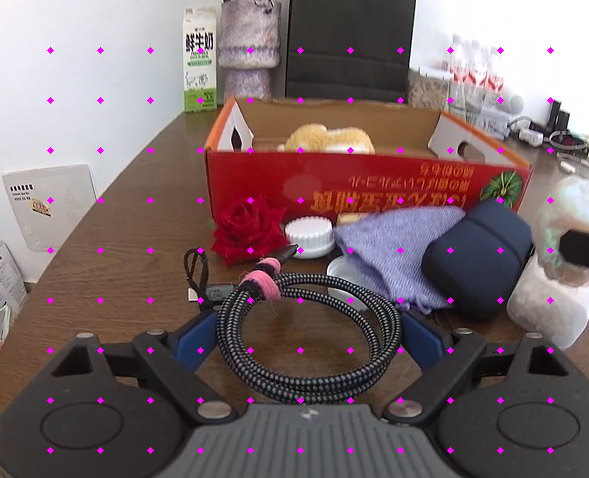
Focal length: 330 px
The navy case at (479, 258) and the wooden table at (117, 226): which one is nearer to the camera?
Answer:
navy case
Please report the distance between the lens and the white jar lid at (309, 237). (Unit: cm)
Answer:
24.1
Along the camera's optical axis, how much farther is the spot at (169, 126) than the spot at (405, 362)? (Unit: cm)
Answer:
37.5
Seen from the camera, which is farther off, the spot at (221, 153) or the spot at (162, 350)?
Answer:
spot at (221, 153)
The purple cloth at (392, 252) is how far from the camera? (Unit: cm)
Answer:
22.5
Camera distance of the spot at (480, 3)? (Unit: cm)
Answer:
56.5
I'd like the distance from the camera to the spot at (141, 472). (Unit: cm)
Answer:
3.9
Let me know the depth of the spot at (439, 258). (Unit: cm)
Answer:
20.8
